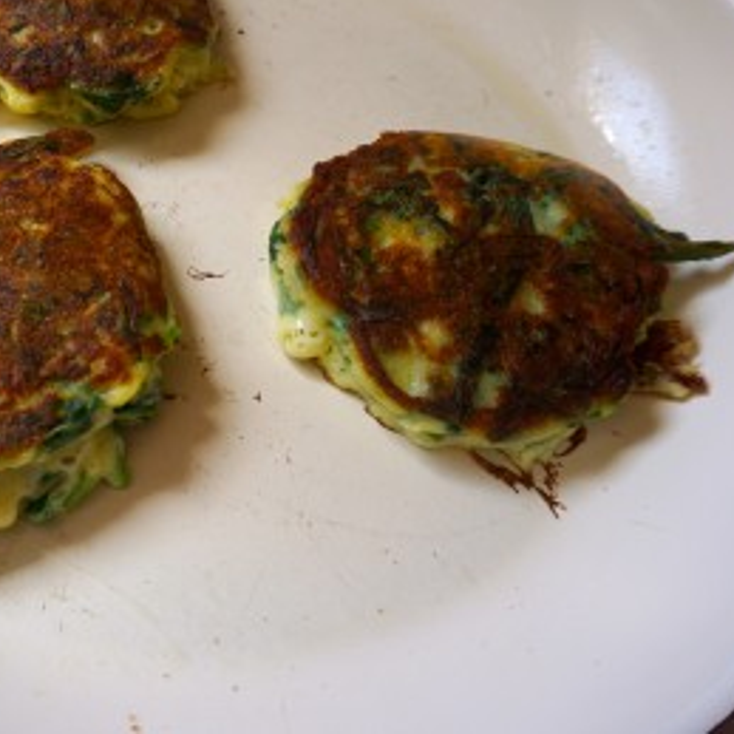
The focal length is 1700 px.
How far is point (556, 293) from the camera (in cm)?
31.8
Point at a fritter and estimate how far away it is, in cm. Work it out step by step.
Pixel: (480, 293)
Edges: (270, 236), (695, 355)
Span in the image = √((695 − 270)² + (355 − 236)²) = 441 px
True span ≈ 8.3 cm
Distance from the camera = focal length × true span ÷ span in the image = 1700 × 8.3 ÷ 441 = 32.0 cm
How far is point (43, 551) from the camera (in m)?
0.303
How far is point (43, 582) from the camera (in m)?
0.300
